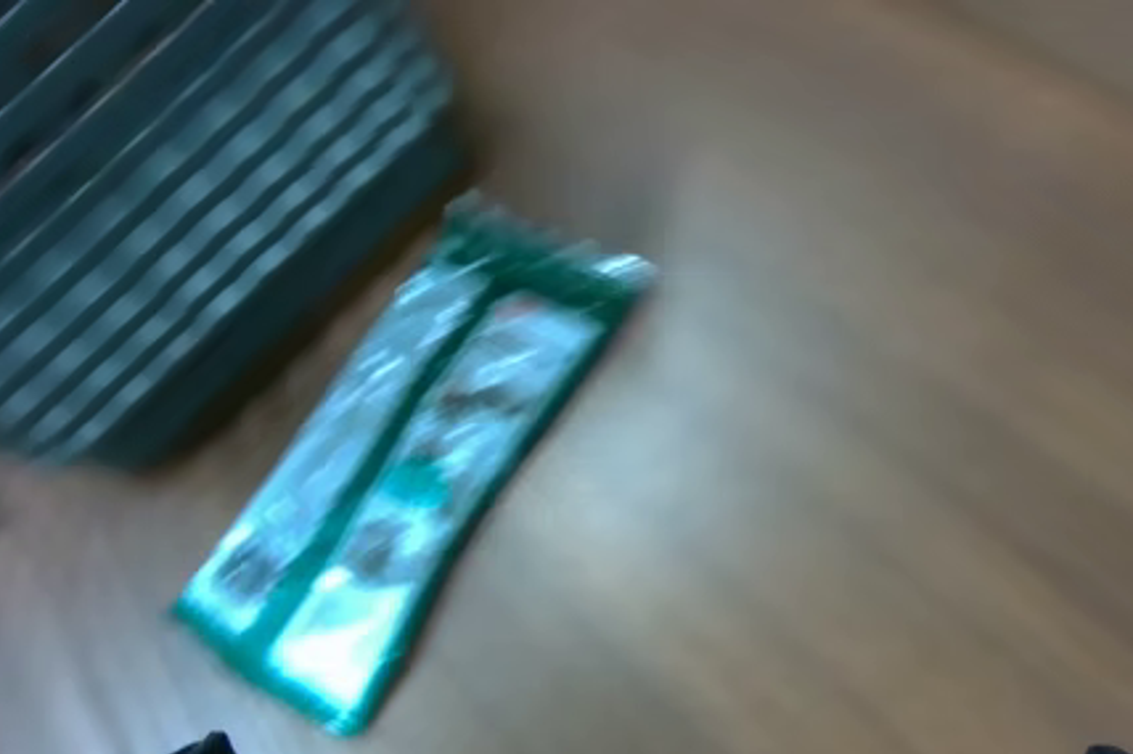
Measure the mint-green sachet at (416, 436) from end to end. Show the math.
Physical span: about 29.1 cm
Opposite edges: (258, 684), (545, 236)
Apparent span = sqrt((545 - 258)^2 + (684 - 236)^2) = 532 px
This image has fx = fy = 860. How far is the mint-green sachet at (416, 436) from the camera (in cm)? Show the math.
Distance from the camera = focal length * physical span / apparent span = 860 * 29.1 / 532 = 47.0 cm
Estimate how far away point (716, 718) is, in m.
0.395
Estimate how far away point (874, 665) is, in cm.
38.6
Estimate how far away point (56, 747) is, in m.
0.476
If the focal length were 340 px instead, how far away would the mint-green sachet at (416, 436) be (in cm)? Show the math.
Distance from the camera = focal length * physical span / apparent span = 340 * 29.1 / 532 = 18.6 cm
